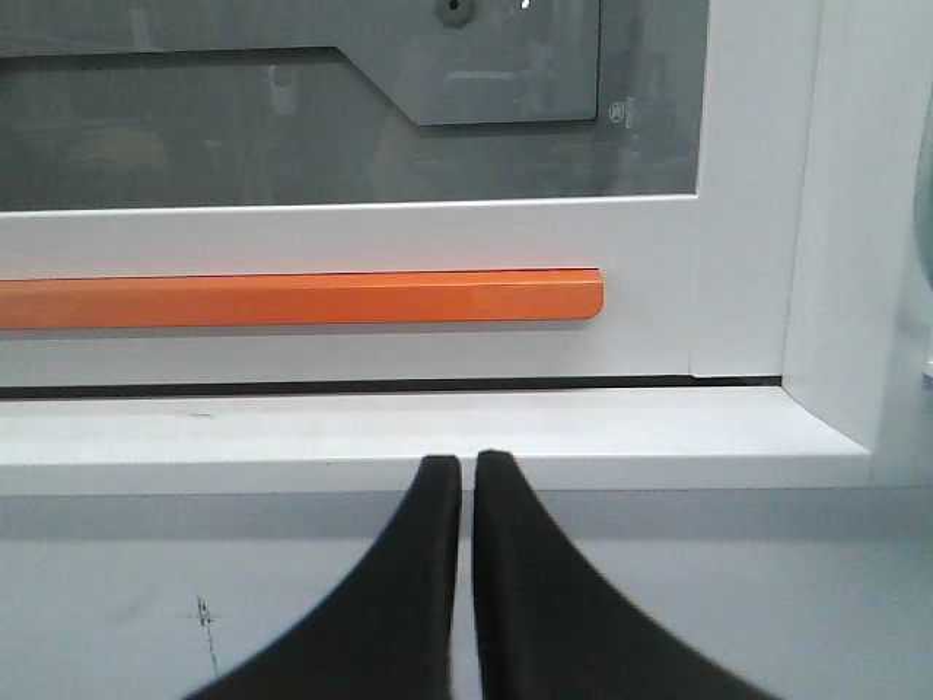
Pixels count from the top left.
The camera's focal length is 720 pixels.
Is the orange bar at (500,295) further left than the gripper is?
nope
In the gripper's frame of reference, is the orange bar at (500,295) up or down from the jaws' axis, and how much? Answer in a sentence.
In the gripper's frame, the vertical correction needed to align with the orange bar at (500,295) is 0.052 m down.
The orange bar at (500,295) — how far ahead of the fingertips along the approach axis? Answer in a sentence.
The fingertips would draw even with the orange bar at (500,295) after a forward move of 0.268 m.
